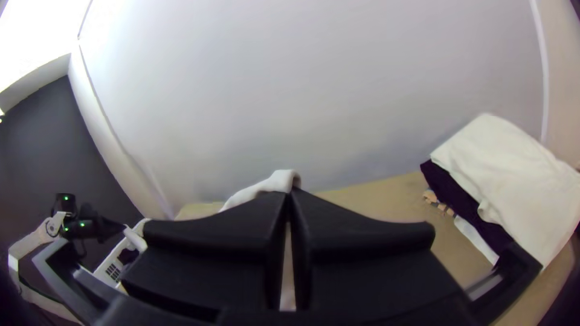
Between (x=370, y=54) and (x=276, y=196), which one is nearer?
(x=276, y=196)

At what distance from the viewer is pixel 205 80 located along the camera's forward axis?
58.6 cm

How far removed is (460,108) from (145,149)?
126.0 centimetres

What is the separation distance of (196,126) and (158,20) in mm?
414

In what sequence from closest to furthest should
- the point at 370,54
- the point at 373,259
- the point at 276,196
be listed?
the point at 373,259 → the point at 276,196 → the point at 370,54

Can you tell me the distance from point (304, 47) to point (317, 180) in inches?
15.53

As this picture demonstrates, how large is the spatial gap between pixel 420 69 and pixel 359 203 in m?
0.345

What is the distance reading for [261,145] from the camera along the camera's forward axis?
64.4 cm

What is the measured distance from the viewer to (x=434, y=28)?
0.337 metres

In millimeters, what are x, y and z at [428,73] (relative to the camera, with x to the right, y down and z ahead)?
(325, -153, 394)

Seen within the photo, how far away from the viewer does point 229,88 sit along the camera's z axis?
577 millimetres

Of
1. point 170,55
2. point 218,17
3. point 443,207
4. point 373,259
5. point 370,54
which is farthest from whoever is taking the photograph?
point 170,55

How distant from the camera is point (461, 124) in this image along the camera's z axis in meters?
0.412

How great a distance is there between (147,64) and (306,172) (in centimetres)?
70.2

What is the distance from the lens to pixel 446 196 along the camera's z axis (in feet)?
0.906

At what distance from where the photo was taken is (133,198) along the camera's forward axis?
1240mm

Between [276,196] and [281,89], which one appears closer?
[276,196]

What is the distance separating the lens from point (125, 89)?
71.0 centimetres

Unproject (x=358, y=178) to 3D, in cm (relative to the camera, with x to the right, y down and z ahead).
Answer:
(20.3, 12.1, 58.9)

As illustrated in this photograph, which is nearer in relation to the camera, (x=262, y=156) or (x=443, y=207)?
(x=443, y=207)

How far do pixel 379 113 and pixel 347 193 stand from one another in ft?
0.699

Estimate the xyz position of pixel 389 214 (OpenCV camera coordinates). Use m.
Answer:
(0.201, 0.153, 0.367)

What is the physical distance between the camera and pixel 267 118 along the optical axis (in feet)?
1.937
